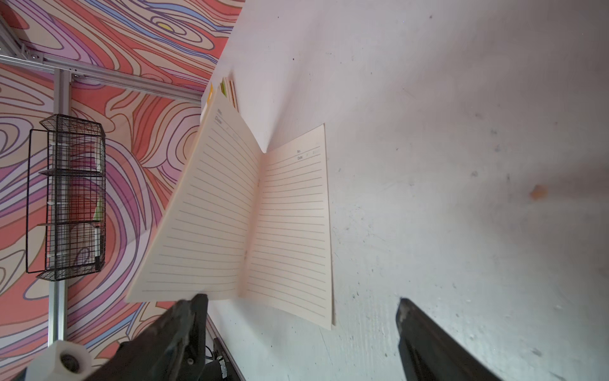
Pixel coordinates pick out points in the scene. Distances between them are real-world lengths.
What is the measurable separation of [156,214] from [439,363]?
0.842m

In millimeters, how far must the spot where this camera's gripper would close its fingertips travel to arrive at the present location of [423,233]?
107

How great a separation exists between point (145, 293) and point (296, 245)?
0.540 feet

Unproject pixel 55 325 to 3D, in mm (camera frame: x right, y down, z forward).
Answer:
(-628, 332, 557)

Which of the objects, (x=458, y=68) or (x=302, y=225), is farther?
(x=302, y=225)

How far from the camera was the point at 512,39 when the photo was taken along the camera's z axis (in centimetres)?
11.3

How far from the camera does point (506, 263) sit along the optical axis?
115 mm

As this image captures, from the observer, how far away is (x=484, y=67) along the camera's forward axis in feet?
0.401

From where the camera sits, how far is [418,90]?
0.153m

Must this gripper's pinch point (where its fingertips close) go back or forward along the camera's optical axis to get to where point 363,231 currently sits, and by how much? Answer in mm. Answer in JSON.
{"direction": "forward", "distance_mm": 96}

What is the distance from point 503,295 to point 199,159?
0.270 meters

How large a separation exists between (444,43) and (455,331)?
172 millimetres

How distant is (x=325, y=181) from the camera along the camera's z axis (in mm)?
233

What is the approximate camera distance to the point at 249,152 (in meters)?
0.321

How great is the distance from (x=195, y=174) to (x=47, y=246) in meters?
0.637

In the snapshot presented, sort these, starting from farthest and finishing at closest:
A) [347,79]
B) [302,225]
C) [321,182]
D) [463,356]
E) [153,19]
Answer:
1. [153,19]
2. [302,225]
3. [321,182]
4. [347,79]
5. [463,356]

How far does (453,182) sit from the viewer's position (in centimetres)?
13.5

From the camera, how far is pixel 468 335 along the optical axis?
12.7 cm

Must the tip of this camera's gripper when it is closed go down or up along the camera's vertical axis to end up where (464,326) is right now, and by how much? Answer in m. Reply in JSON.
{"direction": "down", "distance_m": 0.026}

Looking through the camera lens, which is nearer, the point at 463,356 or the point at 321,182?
the point at 463,356

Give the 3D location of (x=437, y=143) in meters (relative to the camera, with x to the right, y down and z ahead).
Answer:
(0.095, -0.029, 0.142)

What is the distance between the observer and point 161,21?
51.1 cm

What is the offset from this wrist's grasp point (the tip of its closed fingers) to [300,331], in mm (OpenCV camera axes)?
(6, 115, 174)

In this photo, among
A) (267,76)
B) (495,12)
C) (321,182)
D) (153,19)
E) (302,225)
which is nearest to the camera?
(495,12)

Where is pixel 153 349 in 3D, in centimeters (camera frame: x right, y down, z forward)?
(-4.7, 4.9, 7.0)

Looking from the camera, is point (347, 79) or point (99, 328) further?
point (99, 328)

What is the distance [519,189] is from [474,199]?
0.064ft
